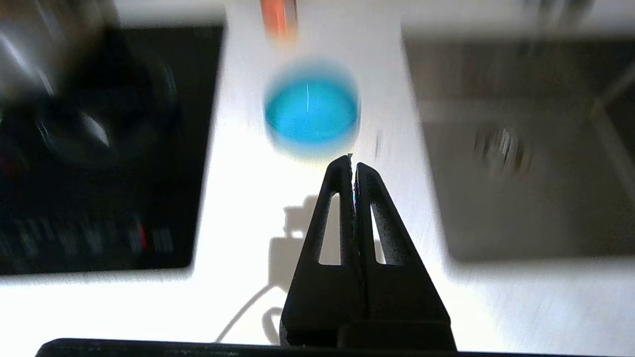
**Question:** which is deeper the surface at column 512, row 161 or the surface at column 82, row 331
**Answer:** The surface at column 512, row 161

**Question:** which is deeper the surface at column 201, row 44 or the surface at column 249, row 239
**Answer:** The surface at column 201, row 44

**Question:** which is deeper the surface at column 588, row 327 or the surface at column 462, row 62
**Answer:** The surface at column 462, row 62

